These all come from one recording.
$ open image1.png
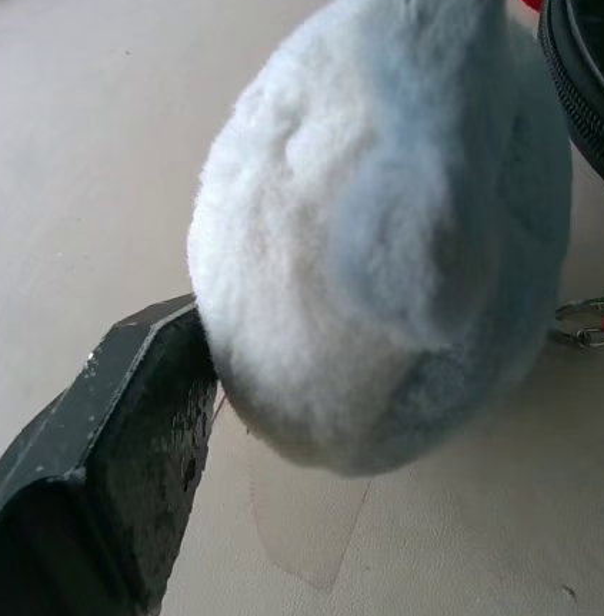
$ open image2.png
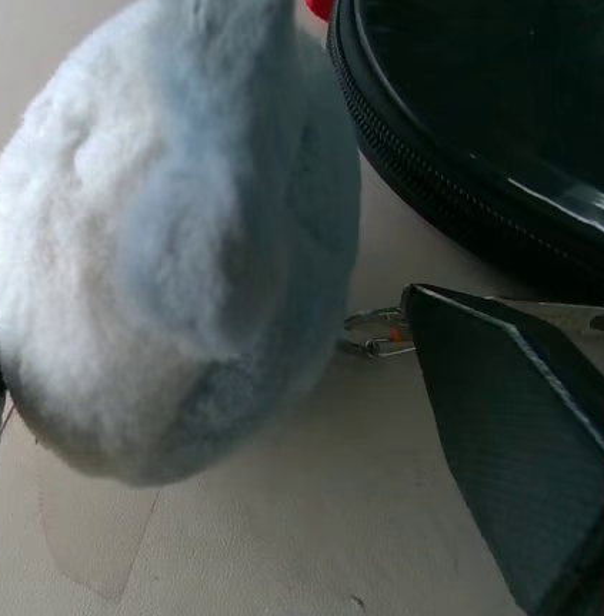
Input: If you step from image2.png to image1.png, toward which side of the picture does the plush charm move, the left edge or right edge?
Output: right edge
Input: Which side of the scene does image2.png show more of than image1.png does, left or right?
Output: right
